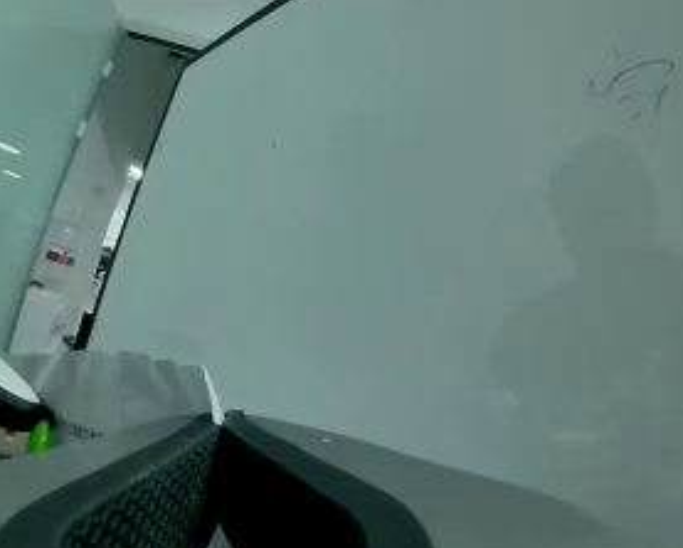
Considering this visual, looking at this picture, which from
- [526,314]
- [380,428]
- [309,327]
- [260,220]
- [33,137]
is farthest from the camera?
[33,137]

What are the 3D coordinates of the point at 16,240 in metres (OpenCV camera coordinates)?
(-1.296, -0.102, 1.122)

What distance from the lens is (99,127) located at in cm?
148.4

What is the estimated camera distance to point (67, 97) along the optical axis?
1.187m

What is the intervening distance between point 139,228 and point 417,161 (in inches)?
19.87

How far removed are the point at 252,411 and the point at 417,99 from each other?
284 mm

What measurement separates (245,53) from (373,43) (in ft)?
0.882

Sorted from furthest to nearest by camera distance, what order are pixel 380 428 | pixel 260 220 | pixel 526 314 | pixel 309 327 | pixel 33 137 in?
pixel 33 137
pixel 260 220
pixel 309 327
pixel 380 428
pixel 526 314

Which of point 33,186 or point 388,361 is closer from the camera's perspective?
point 388,361

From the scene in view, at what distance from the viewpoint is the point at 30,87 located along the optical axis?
946 mm

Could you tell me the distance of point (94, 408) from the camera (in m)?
0.136

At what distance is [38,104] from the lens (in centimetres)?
101.8

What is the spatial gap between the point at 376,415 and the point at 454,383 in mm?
54

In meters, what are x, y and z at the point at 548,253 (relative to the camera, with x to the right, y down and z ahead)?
(0.113, -0.009, 0.203)

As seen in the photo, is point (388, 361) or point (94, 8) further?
point (94, 8)

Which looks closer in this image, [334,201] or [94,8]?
[334,201]

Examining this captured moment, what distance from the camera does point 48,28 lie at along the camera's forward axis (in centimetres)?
91.7

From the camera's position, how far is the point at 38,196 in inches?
47.14

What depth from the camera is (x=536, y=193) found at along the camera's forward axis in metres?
0.214

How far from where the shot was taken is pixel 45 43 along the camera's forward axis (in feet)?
3.078

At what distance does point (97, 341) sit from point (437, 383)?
1.953ft

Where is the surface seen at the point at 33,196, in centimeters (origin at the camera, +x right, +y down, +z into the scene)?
(-125.7, -30.1, 116.3)
